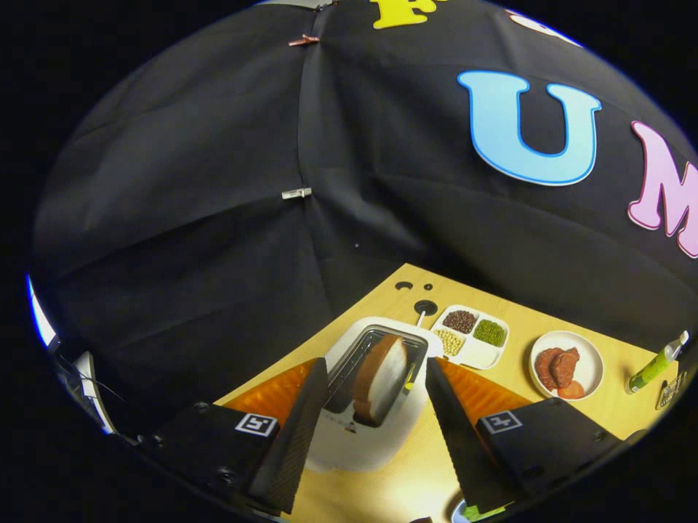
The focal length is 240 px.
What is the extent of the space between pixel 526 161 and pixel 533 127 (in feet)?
0.313

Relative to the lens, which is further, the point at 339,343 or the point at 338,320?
the point at 338,320

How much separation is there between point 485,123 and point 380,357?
53.8 cm

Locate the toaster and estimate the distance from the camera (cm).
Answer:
[358, 436], 14.9 cm

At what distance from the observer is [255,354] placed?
69.3 centimetres

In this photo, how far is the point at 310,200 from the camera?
717 millimetres

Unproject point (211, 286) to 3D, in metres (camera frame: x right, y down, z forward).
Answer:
(-0.377, 0.072, 0.572)

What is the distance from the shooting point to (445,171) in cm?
49.1

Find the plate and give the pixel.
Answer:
(590, 363)

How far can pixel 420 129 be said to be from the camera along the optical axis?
473 mm

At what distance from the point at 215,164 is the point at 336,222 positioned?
1.399 ft

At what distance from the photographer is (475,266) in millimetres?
554

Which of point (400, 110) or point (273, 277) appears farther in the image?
point (273, 277)

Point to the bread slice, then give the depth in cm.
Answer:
(380,381), 16.7 cm

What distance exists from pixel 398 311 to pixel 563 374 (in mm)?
389

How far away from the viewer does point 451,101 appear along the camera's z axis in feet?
1.250

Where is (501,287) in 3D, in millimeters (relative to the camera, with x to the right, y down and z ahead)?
(393, 75, 525)

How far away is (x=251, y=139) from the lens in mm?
524

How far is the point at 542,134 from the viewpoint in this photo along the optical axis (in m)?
0.289

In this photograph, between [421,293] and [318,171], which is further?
[318,171]
